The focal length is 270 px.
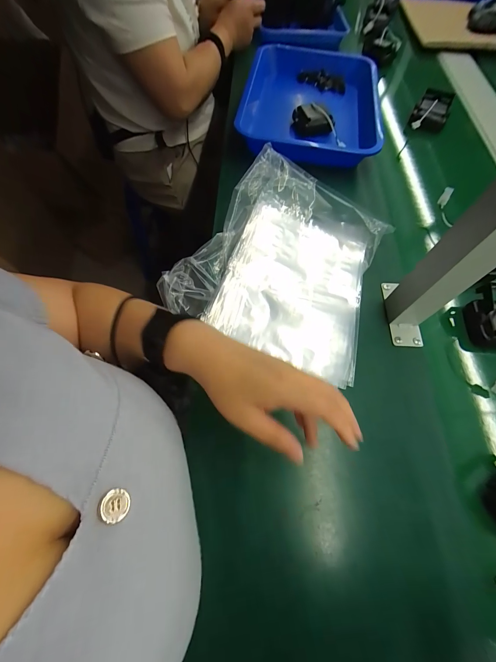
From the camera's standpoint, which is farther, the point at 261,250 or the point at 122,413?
the point at 261,250

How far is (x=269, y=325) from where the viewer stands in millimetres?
360

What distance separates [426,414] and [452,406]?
0.034 meters

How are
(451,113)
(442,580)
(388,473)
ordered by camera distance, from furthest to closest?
(451,113) → (388,473) → (442,580)

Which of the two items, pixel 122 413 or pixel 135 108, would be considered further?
pixel 135 108

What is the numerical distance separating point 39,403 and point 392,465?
405 mm

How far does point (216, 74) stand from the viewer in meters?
0.620

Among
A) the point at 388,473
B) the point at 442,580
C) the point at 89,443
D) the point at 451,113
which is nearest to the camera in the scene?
the point at 89,443

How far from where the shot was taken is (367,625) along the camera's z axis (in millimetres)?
274

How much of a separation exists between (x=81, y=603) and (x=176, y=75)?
2.563 ft

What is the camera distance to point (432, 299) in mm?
319

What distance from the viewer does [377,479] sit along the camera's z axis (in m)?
0.365

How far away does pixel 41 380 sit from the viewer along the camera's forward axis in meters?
0.168

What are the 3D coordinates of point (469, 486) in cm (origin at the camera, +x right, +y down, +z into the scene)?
(27.0, 18.8, 33.1)

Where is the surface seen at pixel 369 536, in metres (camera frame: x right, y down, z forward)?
(0.149, 0.250, 0.332)

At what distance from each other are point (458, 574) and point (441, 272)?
32.0cm

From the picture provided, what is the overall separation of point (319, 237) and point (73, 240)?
140.7cm

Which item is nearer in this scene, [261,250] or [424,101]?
[261,250]

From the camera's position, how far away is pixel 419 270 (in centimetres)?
31.4

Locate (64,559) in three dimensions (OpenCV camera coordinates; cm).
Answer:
(-9.6, 12.0, 14.3)

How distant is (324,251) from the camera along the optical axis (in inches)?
16.49

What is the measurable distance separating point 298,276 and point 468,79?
41.36 inches

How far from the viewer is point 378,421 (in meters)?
0.387
